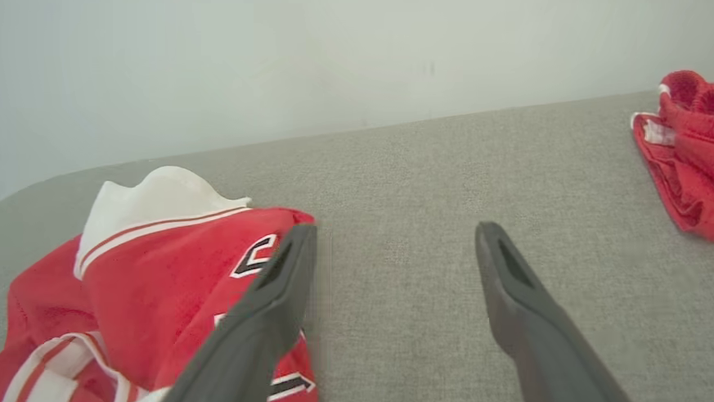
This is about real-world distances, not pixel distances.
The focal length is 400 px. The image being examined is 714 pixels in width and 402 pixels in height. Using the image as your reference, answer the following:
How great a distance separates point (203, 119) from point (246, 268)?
523 mm

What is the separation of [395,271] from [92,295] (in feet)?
0.54

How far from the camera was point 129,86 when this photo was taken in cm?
65.7

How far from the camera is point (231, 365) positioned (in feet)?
0.23

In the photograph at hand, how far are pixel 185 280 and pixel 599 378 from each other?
0.21 meters

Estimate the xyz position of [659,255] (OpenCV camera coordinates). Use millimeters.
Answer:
(165, 30, 200)

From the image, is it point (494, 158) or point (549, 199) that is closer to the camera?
point (549, 199)

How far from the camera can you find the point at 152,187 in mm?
302

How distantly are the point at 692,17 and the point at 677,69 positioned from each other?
6.2 cm

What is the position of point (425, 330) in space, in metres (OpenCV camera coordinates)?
(0.036, 0.068, 0.211)

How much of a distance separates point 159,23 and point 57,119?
311 mm

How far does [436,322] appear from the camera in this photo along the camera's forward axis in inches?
8.34

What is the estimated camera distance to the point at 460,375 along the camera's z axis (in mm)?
189

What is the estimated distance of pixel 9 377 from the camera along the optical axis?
0.25m

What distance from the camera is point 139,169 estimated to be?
509 mm

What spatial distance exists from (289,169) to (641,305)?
0.30m

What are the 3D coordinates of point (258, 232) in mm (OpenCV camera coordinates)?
(-54, 17, 232)

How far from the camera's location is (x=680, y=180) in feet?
0.69

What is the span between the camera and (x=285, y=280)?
0.09 metres

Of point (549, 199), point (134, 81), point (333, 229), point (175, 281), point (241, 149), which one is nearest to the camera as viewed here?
point (175, 281)

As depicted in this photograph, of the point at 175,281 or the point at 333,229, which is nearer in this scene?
the point at 175,281

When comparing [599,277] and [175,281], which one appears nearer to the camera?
[599,277]

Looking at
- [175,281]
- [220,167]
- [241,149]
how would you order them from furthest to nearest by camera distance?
[241,149]
[220,167]
[175,281]
